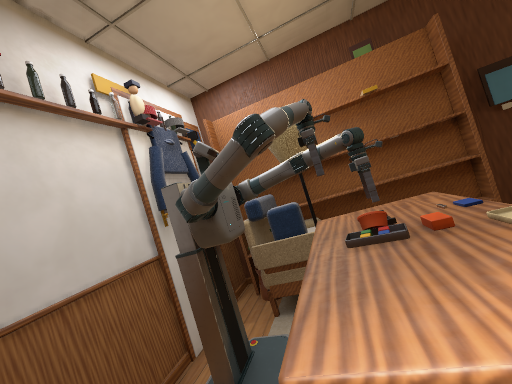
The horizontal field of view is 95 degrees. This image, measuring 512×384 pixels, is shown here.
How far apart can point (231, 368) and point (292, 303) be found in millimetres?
1289

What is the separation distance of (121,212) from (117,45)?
1446 millimetres

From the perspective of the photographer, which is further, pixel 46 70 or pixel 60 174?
pixel 46 70

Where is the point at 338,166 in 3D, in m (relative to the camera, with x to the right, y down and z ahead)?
(0.886, -0.274, 2.537)

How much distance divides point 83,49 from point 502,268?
2602 millimetres

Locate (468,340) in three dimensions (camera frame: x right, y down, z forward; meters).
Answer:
(0.290, 0.203, 0.322)

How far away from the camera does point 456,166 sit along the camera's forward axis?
222.9cm

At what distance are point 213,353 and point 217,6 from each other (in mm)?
2435

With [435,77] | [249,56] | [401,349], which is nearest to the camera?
[401,349]

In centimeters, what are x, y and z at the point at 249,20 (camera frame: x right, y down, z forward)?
(-6.0, -159.6, 220.0)

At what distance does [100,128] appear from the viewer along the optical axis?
1.764 meters

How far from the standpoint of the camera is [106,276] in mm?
1477

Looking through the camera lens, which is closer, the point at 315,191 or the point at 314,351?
the point at 314,351

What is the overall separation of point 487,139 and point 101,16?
3.557 m

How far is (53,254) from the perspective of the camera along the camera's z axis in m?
1.252

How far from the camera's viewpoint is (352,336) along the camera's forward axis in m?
0.399

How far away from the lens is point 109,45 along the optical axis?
1.992 metres

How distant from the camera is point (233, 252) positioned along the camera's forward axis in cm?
311.9

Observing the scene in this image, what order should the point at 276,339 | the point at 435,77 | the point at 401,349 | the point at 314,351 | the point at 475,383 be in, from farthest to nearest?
the point at 435,77
the point at 276,339
the point at 314,351
the point at 401,349
the point at 475,383

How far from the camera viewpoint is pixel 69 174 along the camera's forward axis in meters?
1.453

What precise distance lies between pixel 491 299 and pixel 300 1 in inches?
102.99

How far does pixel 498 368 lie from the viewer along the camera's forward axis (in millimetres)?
278

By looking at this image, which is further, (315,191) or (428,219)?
(315,191)
